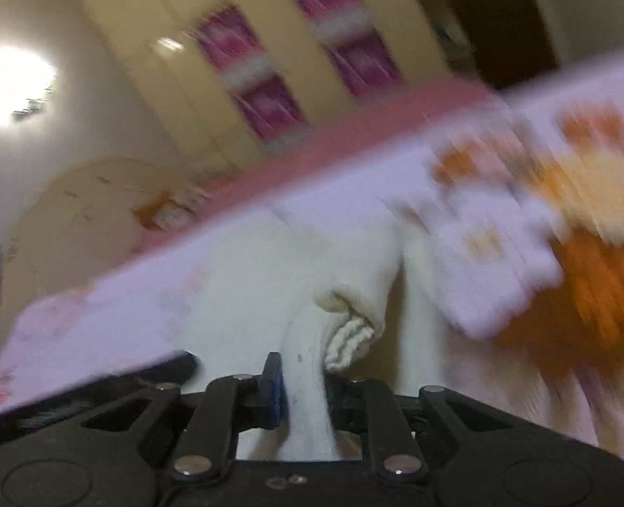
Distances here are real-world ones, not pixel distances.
measured distance the point at (566, 245) to the point at (457, 124) ... 0.300 m
distance camera to the point at (305, 102) ... 2.428 m
real distance the point at (149, 340) to the point at (569, 240) ... 0.453 m
distance camera to the point at (457, 124) ... 0.449 m
